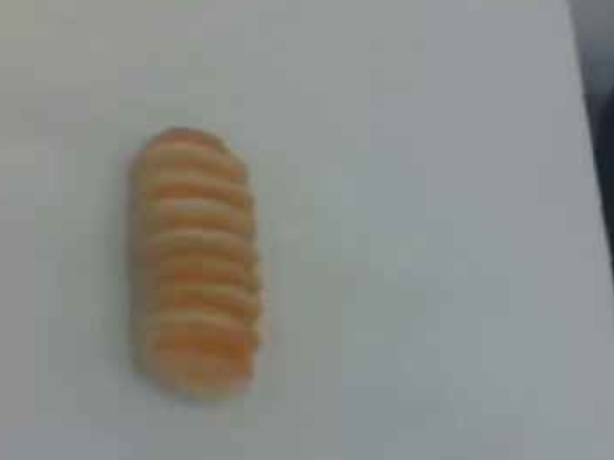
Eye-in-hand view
Q: Give the depth of point [35, 277] relative to the camera. (Unit: metres)
A: 0.517
Q: what is distance of point [304, 96] to the camera
(Unit: metres)
A: 0.634
Q: Please compute the straight-line distance between point [522, 183] and point [539, 368]. (Unit: metres)
A: 0.124
Q: Can you tell how far point [522, 183] is from the camera in metres?
A: 0.640
Q: Please determine how far apart point [35, 277] and point [576, 135] are. (Unit: metres)
A: 0.349
Q: Verify: point [213, 419] has smaller depth from the camera than point [147, 79]. Return a boolean.
A: true
Q: how far away is point [576, 135] from the camera in this shot
(Unit: metres)
A: 0.675
